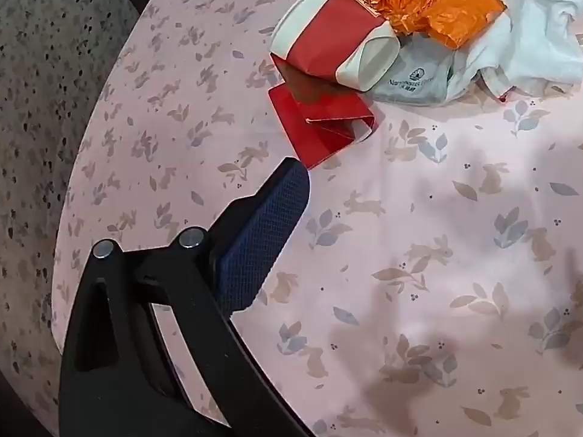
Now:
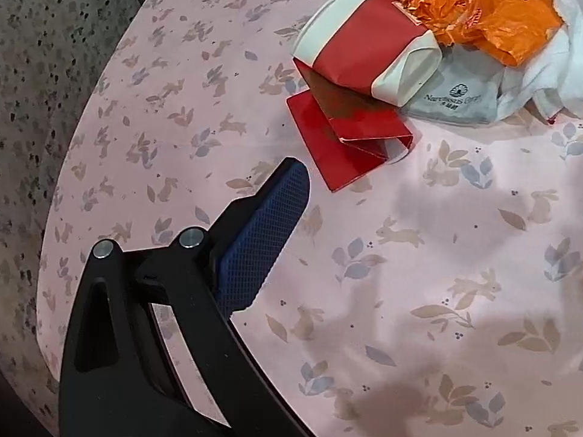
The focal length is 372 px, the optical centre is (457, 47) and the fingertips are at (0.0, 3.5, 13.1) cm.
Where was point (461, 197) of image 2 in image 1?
[418, 170]
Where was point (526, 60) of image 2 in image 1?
[467, 42]
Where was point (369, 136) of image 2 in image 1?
[333, 117]
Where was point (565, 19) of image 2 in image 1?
[507, 3]
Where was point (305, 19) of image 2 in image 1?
[280, 17]
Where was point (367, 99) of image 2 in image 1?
[334, 85]
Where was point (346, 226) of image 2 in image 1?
[318, 199]
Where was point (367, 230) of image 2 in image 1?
[336, 202]
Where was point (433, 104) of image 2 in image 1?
[394, 88]
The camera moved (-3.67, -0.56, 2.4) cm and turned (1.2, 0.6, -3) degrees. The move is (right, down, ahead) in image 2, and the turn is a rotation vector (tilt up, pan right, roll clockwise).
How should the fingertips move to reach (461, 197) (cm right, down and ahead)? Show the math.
In image 1: (418, 170)
Lens distortion: small
With the camera's turn undone = (418, 170) rotated by (-1.2, -0.6, 3) degrees = (407, 177)
Parallax in x = 407 - 461 = -54 px
Pixels from centre = 407 - 457 = -50 px
Depth = (focal length · move right - pixels from centre · move ahead) / parallax = (372 · (-3.67) - (-50) · 2.4) / (-54) = (-1365.24 - (-120)) / (-54) = -1245.24 / (-54) = 23.1 cm
Right of the camera ≈ 0.2 cm
Down from the camera ≈ 9.8 cm
Offset = (right, down, depth) - fingertips = (0.2, 9.8, 23.1) - (0.0, 3.5, 13.1) = (0.2, 6.3, 10.0) cm
Between the fingers? no
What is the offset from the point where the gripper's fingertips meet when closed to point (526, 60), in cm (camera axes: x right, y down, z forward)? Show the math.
In image 1: (467, 42)
Lens distortion: small
With the camera's turn undone = (467, 42) rotated by (-1.2, -0.6, 3) degrees = (463, 50)
Parallax in x = 463 - 526 = -63 px
Pixels from centre = 463 - 457 = 6 px
Depth = (focal length · move right - pixels from centre · move ahead) / parallax = (372 · (-3.67) - 6 · 2.4) / (-63) = (-1365.24 - 14.4) / (-63) = -1379.64 / (-63) = 21.9 cm
Right of the camera = (x - centre x) · depth / focal length = (526 - 457) · 21.9 / 372 = 4.1 cm
Down from the camera = (y - centre y) · depth / focal length = (60 - 47) · 21.9 / 372 = 0.8 cm
Offset = (right, down, depth) - fingertips = (4.1, 0.8, 21.9) - (0.0, 3.5, 13.1) = (4.1, -2.7, 8.8) cm
Between the fingers? no
